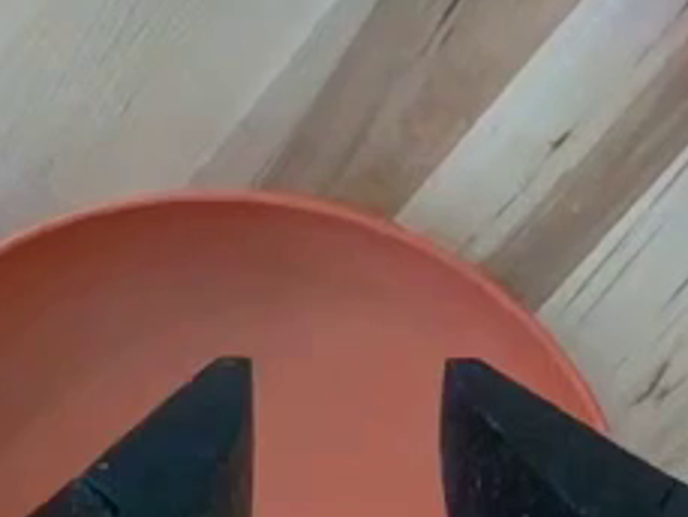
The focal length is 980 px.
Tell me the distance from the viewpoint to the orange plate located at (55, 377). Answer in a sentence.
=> Looking through the camera, the orange plate located at (55, 377) is about 23.7cm away.
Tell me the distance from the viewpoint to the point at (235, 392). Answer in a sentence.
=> Looking through the camera, the point at (235, 392) is about 9.2cm away.
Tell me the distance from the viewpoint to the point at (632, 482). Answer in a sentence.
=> Looking through the camera, the point at (632, 482) is about 7.7cm away.
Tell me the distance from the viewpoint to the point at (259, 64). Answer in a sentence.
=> Looking through the camera, the point at (259, 64) is about 22.8cm away.
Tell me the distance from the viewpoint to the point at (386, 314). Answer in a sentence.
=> Looking through the camera, the point at (386, 314) is about 23.8cm away.
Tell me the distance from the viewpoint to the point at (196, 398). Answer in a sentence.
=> Looking through the camera, the point at (196, 398) is about 9.3cm away.
